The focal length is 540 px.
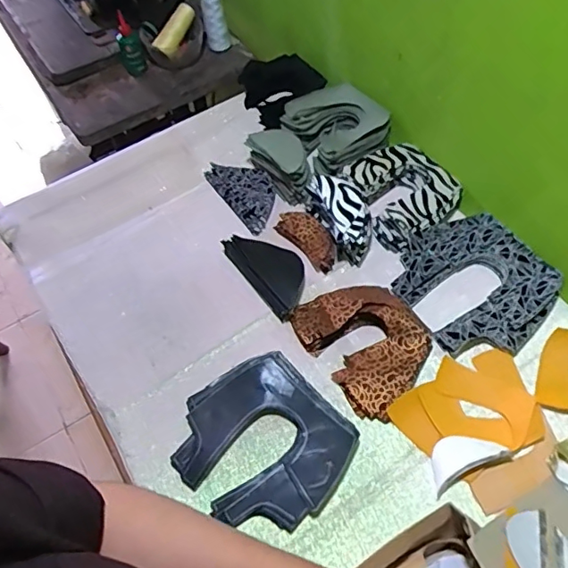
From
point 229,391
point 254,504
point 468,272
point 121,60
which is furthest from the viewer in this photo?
point 121,60

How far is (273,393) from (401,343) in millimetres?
174

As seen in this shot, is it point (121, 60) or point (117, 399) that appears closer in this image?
point (117, 399)

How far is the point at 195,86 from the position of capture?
1073 mm

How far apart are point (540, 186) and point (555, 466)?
342mm

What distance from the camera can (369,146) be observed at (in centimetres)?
86.9

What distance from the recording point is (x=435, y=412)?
657 mm

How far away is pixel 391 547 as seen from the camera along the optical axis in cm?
48.9

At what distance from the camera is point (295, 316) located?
0.72 meters

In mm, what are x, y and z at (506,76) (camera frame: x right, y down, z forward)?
(269, -251, 647)

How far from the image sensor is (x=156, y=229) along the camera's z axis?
0.87 m

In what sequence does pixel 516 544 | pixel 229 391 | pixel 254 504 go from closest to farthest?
pixel 516 544 → pixel 254 504 → pixel 229 391

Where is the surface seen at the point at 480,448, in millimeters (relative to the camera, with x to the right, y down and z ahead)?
(225, 188, 611)

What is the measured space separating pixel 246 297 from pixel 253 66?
48.3 cm

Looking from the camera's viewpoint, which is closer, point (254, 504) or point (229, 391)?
point (254, 504)

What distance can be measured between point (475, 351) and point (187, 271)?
1.414ft

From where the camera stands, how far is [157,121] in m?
1.04

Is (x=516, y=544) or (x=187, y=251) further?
(x=187, y=251)

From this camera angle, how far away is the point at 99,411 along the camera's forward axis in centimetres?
68.9

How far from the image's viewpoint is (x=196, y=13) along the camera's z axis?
1.09m

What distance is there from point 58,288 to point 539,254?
70.4 cm

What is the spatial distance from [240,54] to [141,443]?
80.1 cm

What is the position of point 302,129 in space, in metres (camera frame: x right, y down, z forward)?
(0.031, -0.264, 0.911)
